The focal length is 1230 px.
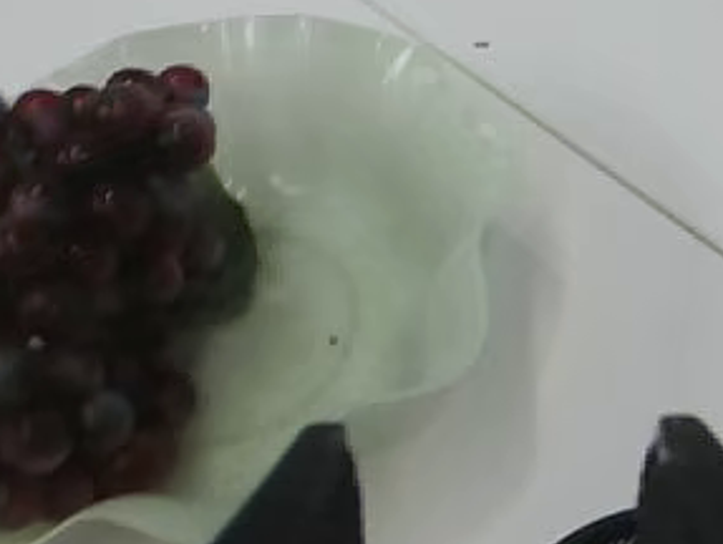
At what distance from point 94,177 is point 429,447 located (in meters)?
0.130

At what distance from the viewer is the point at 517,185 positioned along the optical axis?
45.3 cm

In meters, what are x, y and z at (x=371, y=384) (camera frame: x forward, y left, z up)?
(0.410, -0.004, -0.037)

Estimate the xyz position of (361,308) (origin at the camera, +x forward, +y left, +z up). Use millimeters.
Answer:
(432, 0, -13)

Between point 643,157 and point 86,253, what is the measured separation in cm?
20.0

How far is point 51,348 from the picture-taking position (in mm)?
360

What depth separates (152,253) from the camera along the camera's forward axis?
397 mm

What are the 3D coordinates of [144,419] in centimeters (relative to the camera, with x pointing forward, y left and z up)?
(38.8, 6.5, -4.4)

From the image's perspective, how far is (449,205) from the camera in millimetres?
418

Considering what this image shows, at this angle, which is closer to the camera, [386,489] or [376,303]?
[386,489]

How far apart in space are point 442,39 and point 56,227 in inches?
8.41

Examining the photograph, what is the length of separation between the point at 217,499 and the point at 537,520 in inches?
3.94

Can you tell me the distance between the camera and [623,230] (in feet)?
1.393

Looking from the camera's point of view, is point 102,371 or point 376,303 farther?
point 376,303

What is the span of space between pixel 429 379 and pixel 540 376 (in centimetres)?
4.5

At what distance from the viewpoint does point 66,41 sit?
1.892 ft

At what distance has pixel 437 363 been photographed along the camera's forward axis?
375mm

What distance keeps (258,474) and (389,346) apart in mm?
59

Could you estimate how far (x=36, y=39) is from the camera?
1.911 ft

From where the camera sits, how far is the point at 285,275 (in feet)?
1.475
